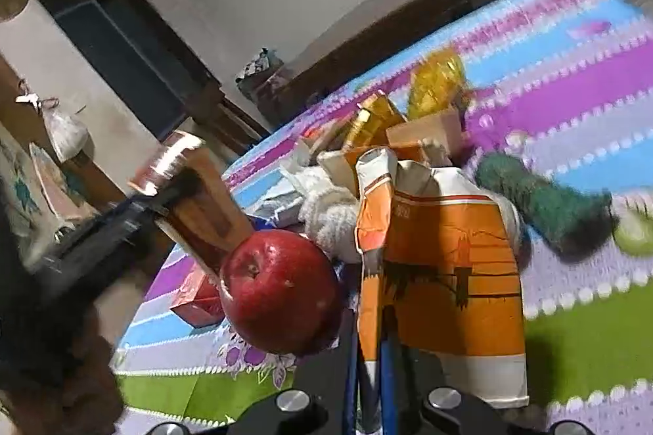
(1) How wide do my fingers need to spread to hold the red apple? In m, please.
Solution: 0.078 meters
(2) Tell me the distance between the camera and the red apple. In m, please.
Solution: 0.234 meters
